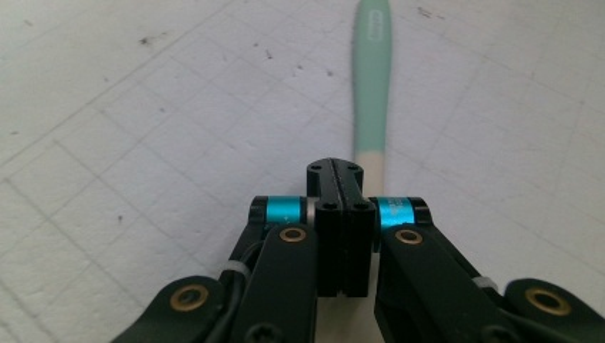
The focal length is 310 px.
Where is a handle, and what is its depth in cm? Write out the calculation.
Location: (373, 79)
Opposite edges: (353, 97), (387, 97)
Span in pixels = 387 - 353 = 34 px
True span ≈ 1.5 cm
Depth = focal length * true span / span in pixels = 310 * 1.5 / 34 = 13.7 cm
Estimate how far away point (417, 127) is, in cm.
13.3
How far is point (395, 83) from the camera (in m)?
0.145
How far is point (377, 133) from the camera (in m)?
0.128
